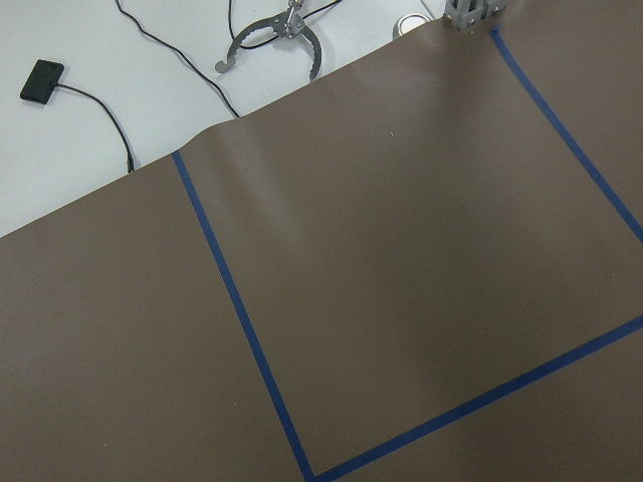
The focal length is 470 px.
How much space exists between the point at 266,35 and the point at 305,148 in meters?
0.281

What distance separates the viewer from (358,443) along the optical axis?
0.451m

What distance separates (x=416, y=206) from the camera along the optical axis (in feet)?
1.664

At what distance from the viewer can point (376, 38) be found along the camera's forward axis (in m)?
0.696

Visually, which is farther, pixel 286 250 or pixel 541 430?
pixel 286 250

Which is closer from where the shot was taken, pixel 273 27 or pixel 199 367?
pixel 199 367

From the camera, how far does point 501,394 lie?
1.457 ft

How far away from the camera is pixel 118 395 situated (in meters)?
0.498

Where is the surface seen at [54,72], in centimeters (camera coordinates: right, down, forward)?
(-43.4, -27.7, 75.5)

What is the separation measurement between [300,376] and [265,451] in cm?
7.9

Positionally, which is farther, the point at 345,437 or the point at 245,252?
the point at 245,252

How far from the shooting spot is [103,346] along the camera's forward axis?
515 millimetres

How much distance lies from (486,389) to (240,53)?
587 millimetres

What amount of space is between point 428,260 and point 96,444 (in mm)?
397

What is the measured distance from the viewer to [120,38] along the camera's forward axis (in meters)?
0.767

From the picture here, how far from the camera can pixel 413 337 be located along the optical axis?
0.470 metres

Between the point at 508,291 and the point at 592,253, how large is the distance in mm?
92

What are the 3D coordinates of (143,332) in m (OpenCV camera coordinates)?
(-0.196, 0.099, 0.512)

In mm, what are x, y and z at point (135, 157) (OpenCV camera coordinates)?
(-278, -128, 696)

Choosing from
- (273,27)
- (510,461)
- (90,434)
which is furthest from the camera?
(273,27)

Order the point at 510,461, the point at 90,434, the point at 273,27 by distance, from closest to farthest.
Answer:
the point at 510,461, the point at 90,434, the point at 273,27

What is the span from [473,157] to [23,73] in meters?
0.736

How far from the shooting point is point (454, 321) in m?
0.469
